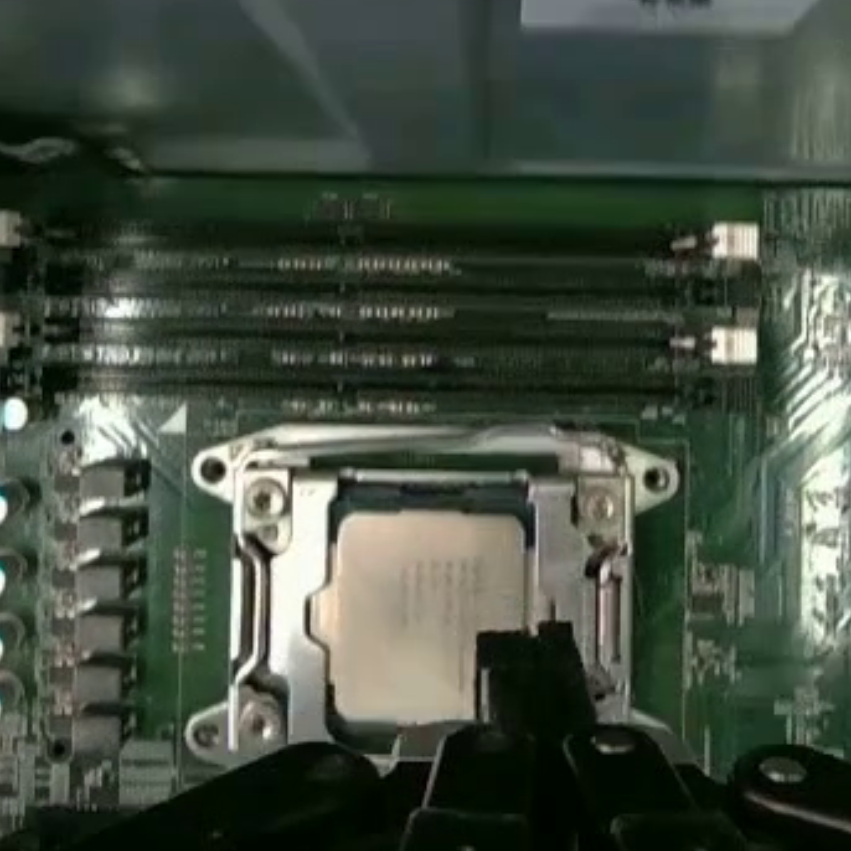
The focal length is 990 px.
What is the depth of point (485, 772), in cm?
10.1
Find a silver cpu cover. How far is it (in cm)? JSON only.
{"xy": [390, 544], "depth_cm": 20.1}
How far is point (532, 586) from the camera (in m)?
0.202
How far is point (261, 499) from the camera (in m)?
0.205
